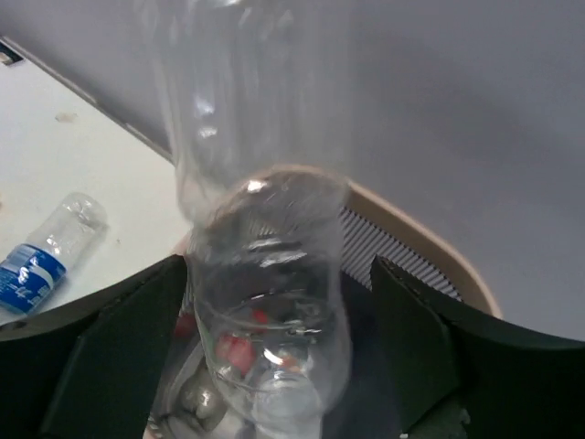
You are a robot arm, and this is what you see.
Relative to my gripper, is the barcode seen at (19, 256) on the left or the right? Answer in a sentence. In this image, the barcode seen at (19, 256) sits on the gripper's left.
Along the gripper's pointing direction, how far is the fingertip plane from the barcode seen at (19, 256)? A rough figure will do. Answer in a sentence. For the fingertips to be even with the barcode seen at (19, 256), the arm must advance 16 cm.
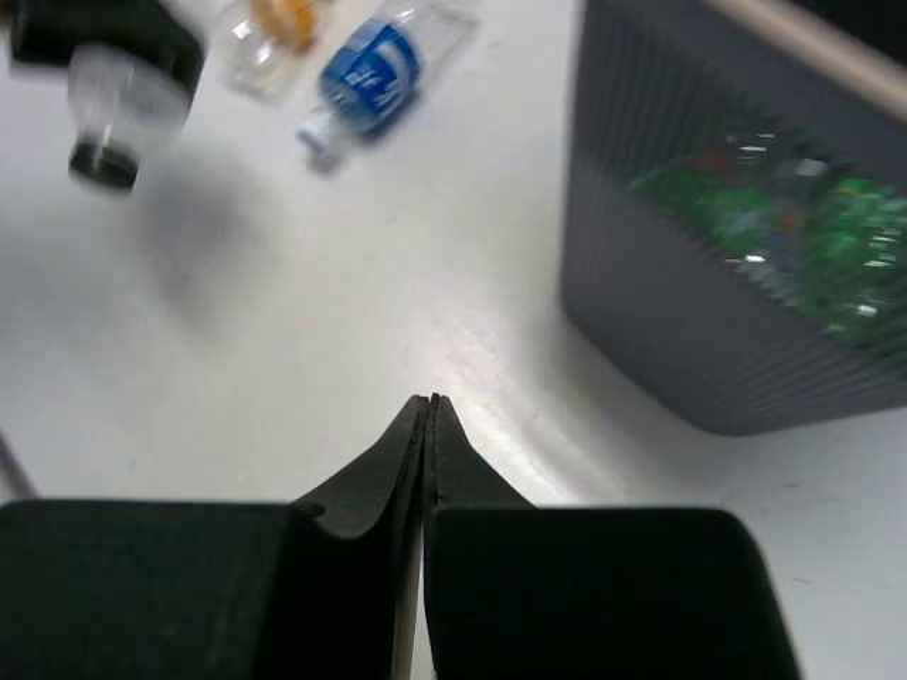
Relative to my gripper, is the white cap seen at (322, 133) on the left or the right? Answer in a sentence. In this image, the white cap seen at (322, 133) sits on the gripper's left.
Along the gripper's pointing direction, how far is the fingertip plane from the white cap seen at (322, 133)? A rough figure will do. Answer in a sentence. For the fingertips to be even with the white cap seen at (322, 133), the arm must advance 33 cm.
